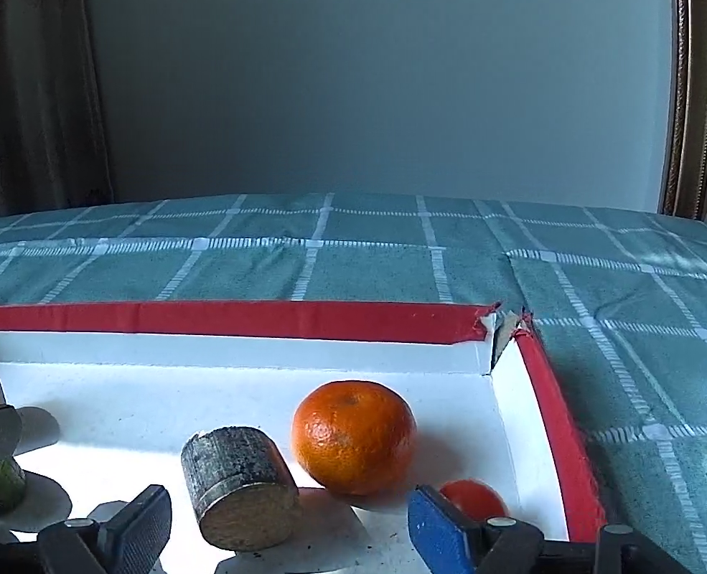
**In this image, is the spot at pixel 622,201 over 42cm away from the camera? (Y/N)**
Y.

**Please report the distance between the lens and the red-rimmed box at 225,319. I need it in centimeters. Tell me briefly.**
Somewhere near 25.0cm.

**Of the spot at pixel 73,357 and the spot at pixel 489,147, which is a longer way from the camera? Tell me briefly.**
The spot at pixel 489,147, by depth.

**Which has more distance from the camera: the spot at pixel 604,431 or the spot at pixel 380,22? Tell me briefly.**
The spot at pixel 380,22, I'd say.

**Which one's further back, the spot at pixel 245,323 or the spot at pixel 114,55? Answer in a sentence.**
That's the spot at pixel 114,55.

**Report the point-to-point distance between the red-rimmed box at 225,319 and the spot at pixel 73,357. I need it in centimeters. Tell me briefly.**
Close to 9.0cm.

